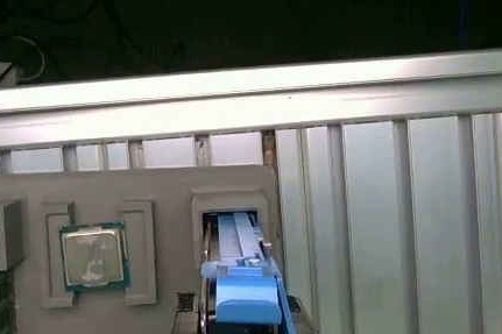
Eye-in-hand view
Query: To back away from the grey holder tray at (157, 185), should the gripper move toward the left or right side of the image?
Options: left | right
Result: right
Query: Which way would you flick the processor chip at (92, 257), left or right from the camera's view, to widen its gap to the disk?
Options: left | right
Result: left
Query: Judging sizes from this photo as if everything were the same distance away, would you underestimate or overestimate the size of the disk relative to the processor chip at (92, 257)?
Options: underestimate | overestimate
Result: overestimate
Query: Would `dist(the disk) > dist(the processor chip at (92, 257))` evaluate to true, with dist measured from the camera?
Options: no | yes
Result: no
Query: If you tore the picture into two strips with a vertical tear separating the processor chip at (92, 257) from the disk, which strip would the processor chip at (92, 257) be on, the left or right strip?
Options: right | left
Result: left
